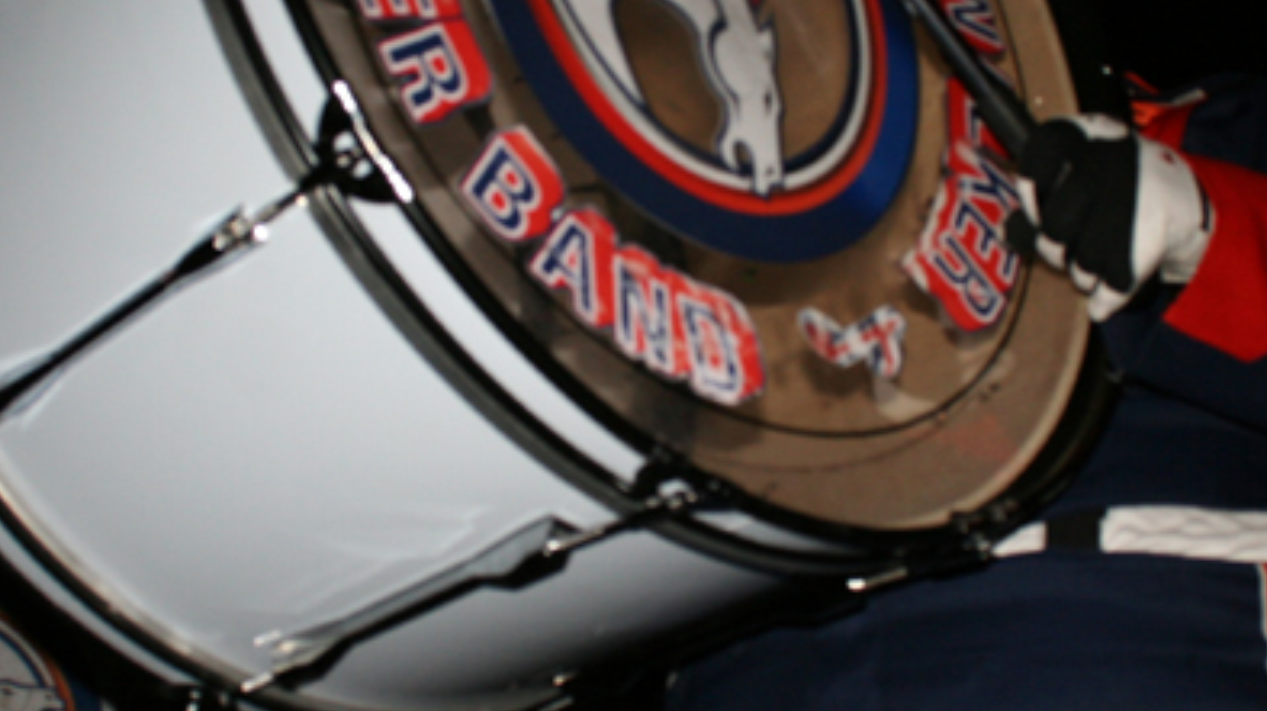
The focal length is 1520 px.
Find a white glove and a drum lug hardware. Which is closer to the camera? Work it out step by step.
White glove: at (1107, 210), depth ≈ 94.3 cm
Drum lug hardware: at (458, 580), depth ≈ 81.2 cm
Depths: 81.2 < 94.3
Answer: drum lug hardware
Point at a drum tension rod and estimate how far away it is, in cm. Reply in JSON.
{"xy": [226, 239], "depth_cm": 73.8}
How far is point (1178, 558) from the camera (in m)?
1.078
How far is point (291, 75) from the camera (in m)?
0.713
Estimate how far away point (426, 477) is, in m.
0.765
